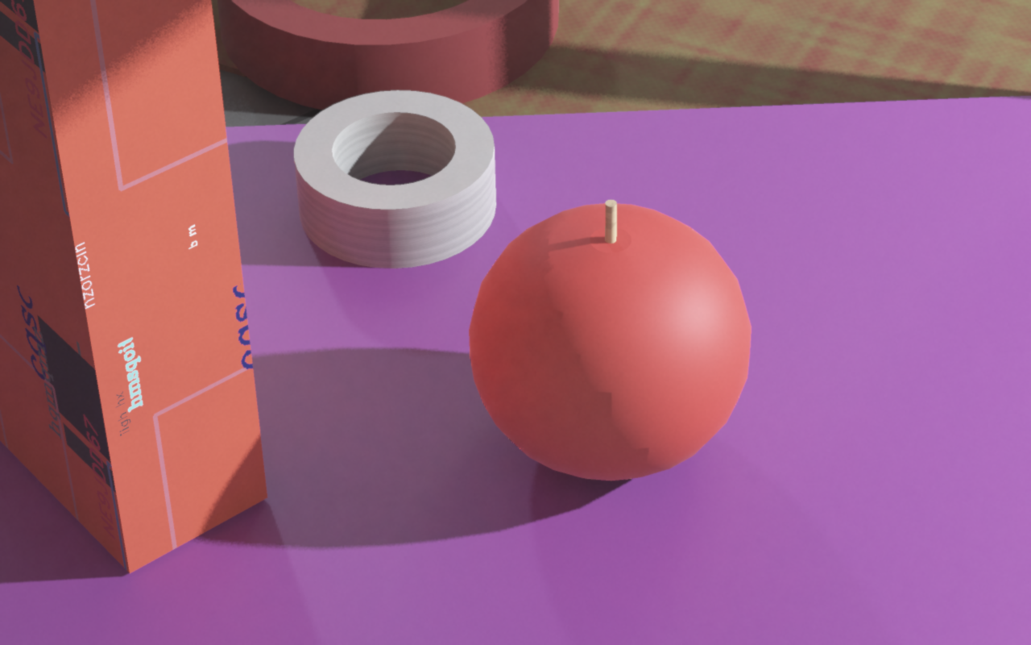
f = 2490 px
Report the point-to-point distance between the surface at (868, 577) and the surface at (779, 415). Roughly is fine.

~56mm

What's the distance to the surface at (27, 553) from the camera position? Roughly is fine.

~561mm

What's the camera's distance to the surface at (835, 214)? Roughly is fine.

~651mm

